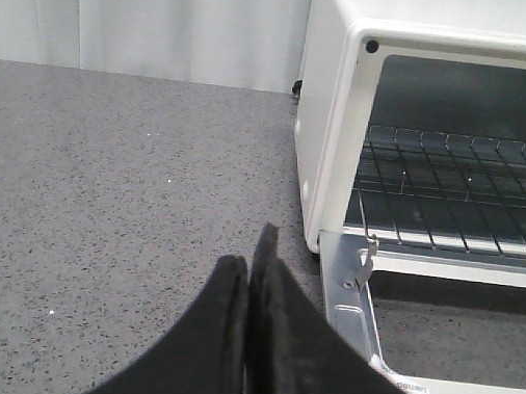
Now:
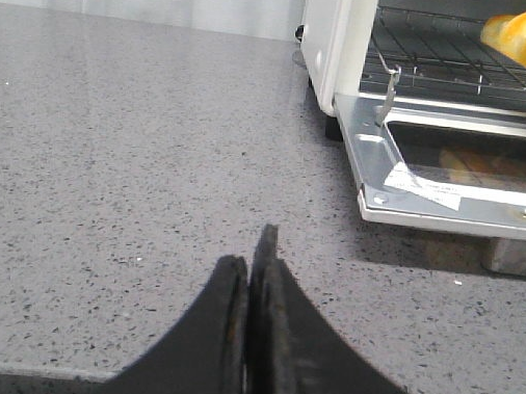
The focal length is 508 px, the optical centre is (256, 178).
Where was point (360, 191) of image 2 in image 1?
out of view
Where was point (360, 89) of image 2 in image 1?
[345, 222]
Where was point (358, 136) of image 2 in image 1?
[336, 307]
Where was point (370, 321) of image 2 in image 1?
out of view
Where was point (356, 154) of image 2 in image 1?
hidden
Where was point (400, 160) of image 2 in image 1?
[375, 343]
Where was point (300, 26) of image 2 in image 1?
[298, 81]
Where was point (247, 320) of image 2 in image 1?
on the gripper
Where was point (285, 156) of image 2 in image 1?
hidden
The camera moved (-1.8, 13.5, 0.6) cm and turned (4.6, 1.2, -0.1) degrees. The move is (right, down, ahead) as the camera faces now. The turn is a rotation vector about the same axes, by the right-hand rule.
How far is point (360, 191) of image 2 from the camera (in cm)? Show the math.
Same point in image 1: out of view, so can't triangulate
Estimated depth ≈ 26.5 cm
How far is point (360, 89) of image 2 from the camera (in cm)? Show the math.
Same point in image 1: (345, 222)
Lens distortion: small
Corrected for the turn = (345, 222) rotated by (-4.6, -1.2, 0.1) degrees = (335, 263)
Parallax in y = 263 - 89 = 174 px
Pixels from centre = 263 - 178 = 85 px
Depth = (focal length × move down - pixels from centre × move ahead) / parallax = (508 × 13.5 - 85 × 0.6) / 174 = (6858 - 51) / 174 = 6807 / 174 = 39.1 cm
